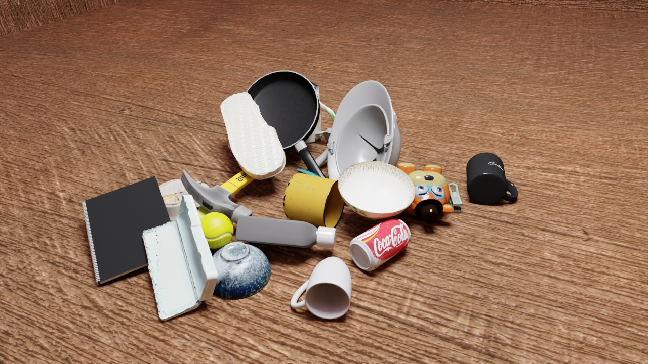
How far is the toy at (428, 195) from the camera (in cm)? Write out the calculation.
Endpoints: (405, 209), (460, 209)
True size ≈ 11.1 cm
Apparent size = 460 − 405 = 55 px
Focal length ≈ 460 px
Depth = focal length × true size ÷ apparent size = 460 × 11.1 ÷ 55 = 92.8 cm
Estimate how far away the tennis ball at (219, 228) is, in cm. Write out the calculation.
Endpoints: (216, 212), (216, 249)
True size ≈ 6.8 cm
Apparent size = 249 − 212 = 37 px
Depth = focal length × true size ÷ apparent size = 460 × 6.8 ÷ 37 = 84.5 cm
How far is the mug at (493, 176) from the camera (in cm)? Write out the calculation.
Endpoints: (491, 153), (491, 205)
True size ≈ 11.1 cm
Apparent size = 205 − 153 = 52 px
Depth = focal length × true size ÷ apparent size = 460 × 11.1 ÷ 52 = 98.2 cm
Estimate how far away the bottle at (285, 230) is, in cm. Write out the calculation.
Endpoints: (236, 227), (335, 237)
True size ≈ 18.2 cm
Apparent size = √((335 − 236)² + (237 − 227)²) = 100 px
Depth = focal length × true size ÷ apparent size = 460 × 18.2 ÷ 100 = 83.7 cm
